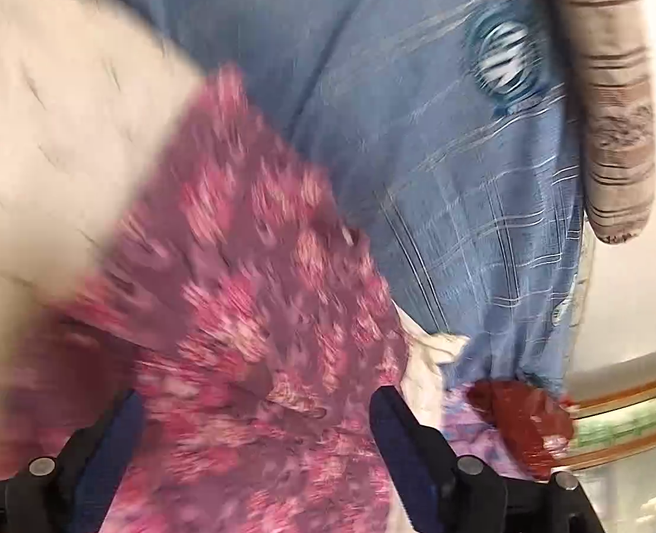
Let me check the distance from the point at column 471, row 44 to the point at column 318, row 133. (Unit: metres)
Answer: Straight line: 0.220 m.
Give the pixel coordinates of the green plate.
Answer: This photo doesn't show any green plate.
